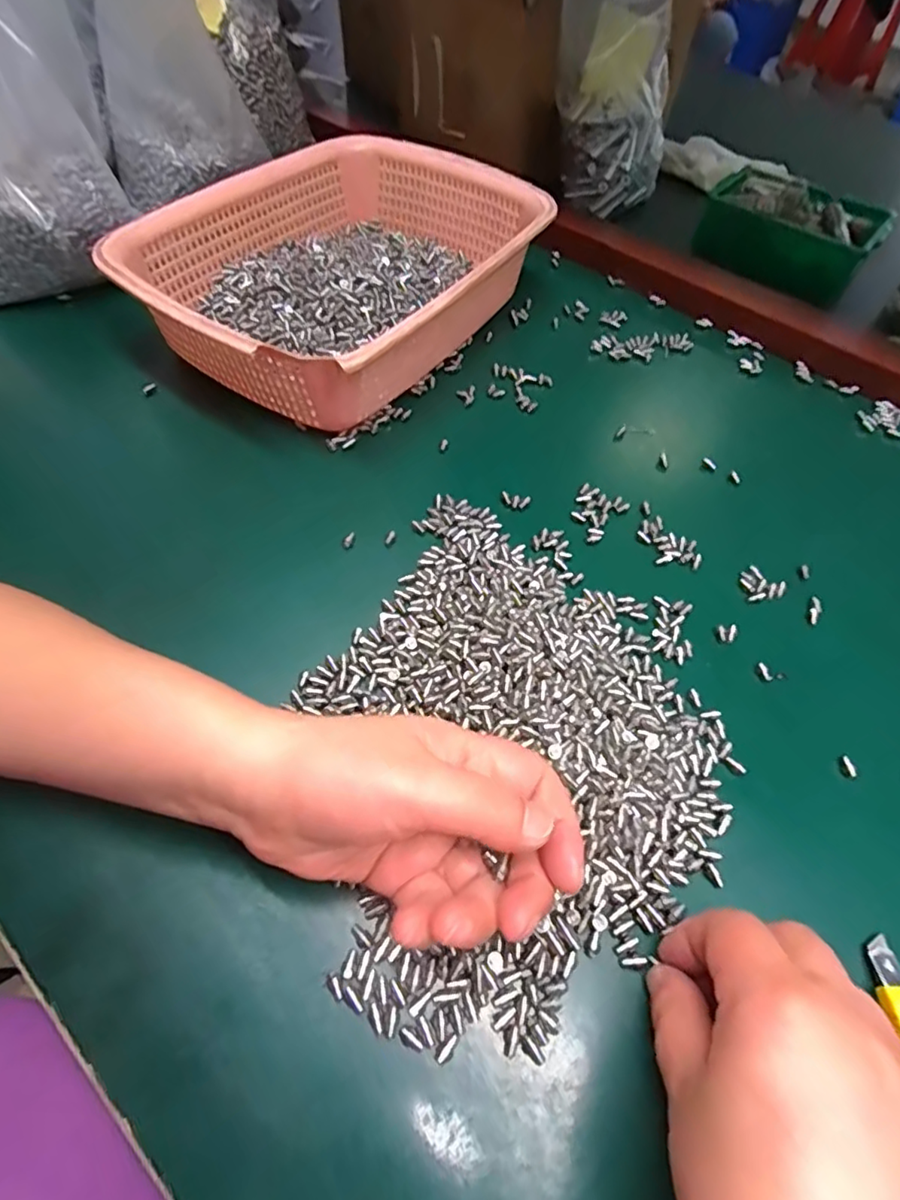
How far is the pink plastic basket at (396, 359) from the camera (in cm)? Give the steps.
Endpoints: (231, 392), (483, 163)
Real span ~ 25.0 cm
Span in pixels = sqrt((483 - 231)**2 + (392 - 163)**2) = 341 px
Focal length ~ 580 px
Depth = focal length * real span / span in pixels = 580 * 25.0 / 341 = 42.5 cm
